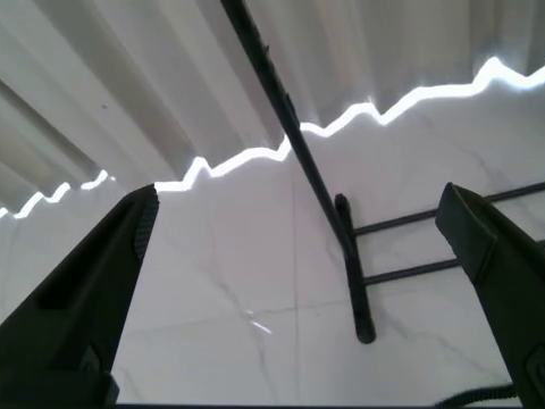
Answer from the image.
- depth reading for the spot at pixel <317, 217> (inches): 40.5
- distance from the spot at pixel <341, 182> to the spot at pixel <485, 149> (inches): 14.9
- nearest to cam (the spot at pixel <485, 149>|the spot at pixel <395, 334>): spot at pixel <395, 334>
